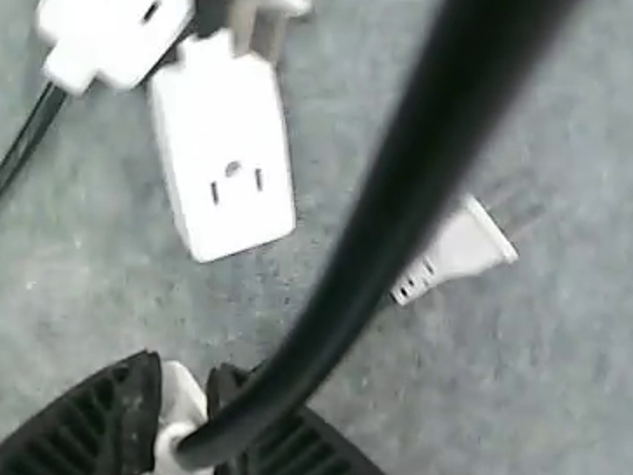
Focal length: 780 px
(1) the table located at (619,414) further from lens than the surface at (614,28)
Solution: yes
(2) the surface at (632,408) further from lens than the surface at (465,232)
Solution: yes
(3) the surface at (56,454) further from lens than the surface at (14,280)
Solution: no
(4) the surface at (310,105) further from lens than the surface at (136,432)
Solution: yes
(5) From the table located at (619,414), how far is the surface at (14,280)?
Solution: 0.232 m
